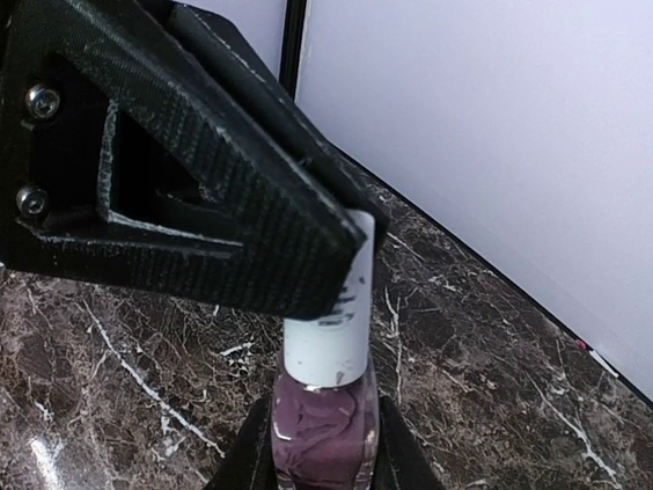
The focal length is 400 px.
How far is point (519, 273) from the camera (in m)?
0.581
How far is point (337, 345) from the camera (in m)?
0.068
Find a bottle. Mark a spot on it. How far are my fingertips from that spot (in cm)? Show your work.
Where the fingertips would meet: at (322, 414), depth: about 9.4 cm
Bottle: at (325, 396), depth: about 7.1 cm
Ahead = object depth - fingertip depth = 7.1 - 9.4 = -2.3 cm
Right of the fingertips: about 0.1 cm
Down from the fingertips: about -1.7 cm
Straight-line distance = sqrt(ahead^2 + right^2 + down^2) = sqrt((-2.3)^2 + 0.1^2 + (-1.7)^2) = 2.9 cm
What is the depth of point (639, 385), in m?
0.442
